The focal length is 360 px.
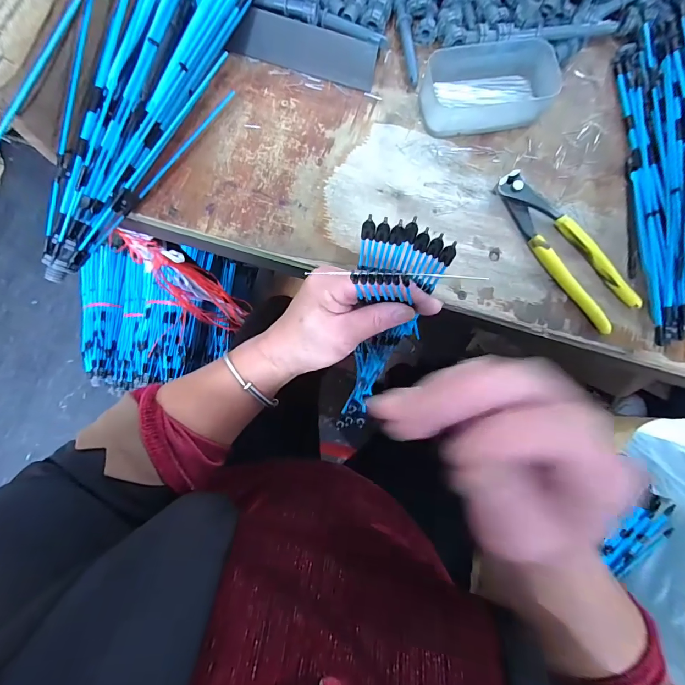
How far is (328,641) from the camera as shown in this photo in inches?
6.15

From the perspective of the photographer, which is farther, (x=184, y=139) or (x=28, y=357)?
(x=28, y=357)

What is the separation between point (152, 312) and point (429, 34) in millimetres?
600

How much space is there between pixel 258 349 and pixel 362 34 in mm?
337

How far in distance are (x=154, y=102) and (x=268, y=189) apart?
0.11 m

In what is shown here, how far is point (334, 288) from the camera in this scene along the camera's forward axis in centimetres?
24.4

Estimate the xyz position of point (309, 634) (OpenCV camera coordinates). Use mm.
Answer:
(-14, 126, 156)

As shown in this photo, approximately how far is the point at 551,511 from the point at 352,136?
13.67 inches

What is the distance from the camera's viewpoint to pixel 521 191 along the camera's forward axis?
0.34 metres

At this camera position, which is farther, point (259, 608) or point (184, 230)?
point (184, 230)

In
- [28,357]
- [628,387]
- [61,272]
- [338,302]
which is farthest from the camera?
[28,357]

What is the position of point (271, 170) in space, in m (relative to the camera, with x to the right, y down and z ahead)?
(-0.066, -0.162, 0.342)

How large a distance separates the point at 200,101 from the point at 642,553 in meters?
0.92

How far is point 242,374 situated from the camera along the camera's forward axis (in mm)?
269

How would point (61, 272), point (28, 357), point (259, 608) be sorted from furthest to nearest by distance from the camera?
point (28, 357) → point (61, 272) → point (259, 608)

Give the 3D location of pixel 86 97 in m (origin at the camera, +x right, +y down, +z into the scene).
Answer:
(-0.207, -0.197, 0.293)

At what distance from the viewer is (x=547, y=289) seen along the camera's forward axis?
336 mm

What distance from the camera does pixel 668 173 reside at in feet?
1.10

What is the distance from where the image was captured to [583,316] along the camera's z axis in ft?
1.08

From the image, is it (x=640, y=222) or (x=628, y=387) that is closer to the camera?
(x=640, y=222)

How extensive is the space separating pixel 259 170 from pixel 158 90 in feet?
0.32

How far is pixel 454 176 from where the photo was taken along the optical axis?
0.35m

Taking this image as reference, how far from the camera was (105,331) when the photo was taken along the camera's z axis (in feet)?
2.62
